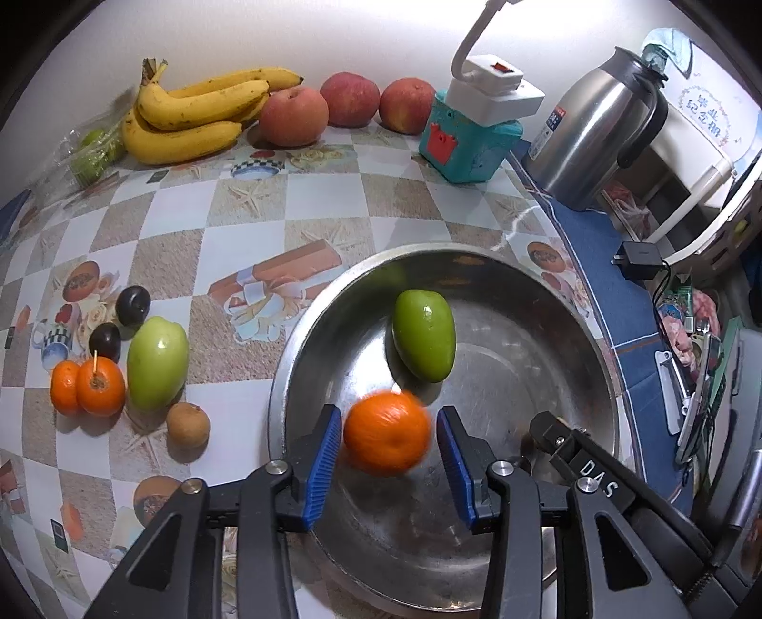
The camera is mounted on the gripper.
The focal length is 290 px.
farther target (the tangerine at pixel <387, 428>, the green fruit at pixel <422, 325>): green fruit
depth of the small brown fruit at pixel <186, 420> (metres): 0.118
width of the green fruit at pixel <422, 325> in scene (metres): 0.034
the green fruit at pixel <422, 325> estimated length (metres): 0.051
